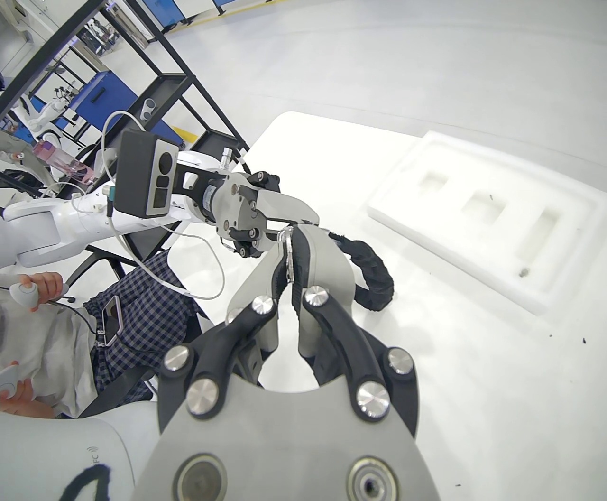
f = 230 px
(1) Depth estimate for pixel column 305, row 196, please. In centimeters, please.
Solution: The camera is 54.9 centimeters from pixel column 305, row 196.
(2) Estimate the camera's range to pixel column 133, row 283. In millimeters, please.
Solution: I'd say 730 millimeters.
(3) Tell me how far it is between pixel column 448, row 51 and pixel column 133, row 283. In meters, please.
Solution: My estimate is 2.191 meters.
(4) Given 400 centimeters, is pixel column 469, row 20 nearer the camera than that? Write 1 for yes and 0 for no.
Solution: 1
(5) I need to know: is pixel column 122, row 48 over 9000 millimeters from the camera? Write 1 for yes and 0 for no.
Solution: 0
